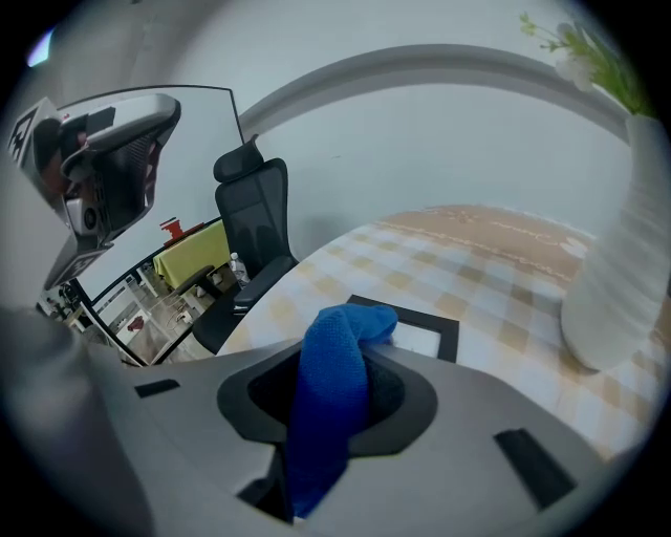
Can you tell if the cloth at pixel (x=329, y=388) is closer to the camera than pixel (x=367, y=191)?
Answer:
yes
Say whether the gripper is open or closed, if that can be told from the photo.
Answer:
Closed on a blue cloth
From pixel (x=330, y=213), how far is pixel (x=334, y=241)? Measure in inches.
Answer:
32.3 in
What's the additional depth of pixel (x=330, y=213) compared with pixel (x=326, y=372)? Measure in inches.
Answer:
40.5 in
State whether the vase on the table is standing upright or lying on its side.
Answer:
The vase is standing upright.
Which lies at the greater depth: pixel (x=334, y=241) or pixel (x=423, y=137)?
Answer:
pixel (x=423, y=137)
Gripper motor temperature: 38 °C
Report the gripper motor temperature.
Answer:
38 °C
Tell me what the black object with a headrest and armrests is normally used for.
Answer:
It is an office chair, normally used for sitting on, such as at a desk.
